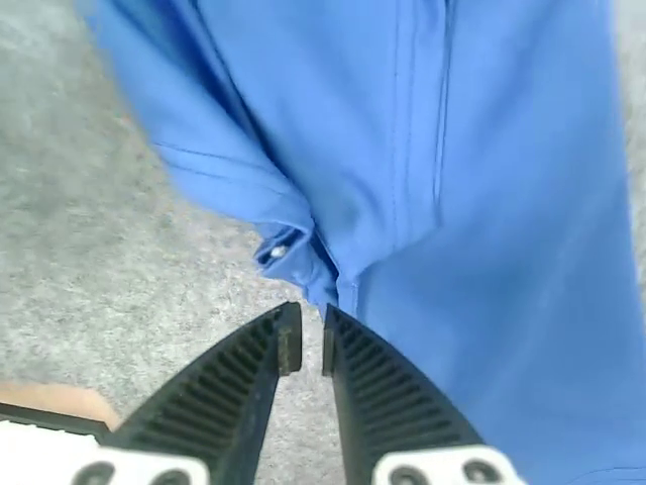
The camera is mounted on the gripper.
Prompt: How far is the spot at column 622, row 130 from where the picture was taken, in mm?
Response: Approximately 179 mm

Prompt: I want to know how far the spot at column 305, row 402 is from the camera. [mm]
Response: Approximately 244 mm

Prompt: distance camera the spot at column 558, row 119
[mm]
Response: Approximately 176 mm

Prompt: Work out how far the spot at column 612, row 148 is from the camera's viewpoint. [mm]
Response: Approximately 181 mm

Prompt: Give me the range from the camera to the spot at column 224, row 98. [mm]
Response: Approximately 168 mm

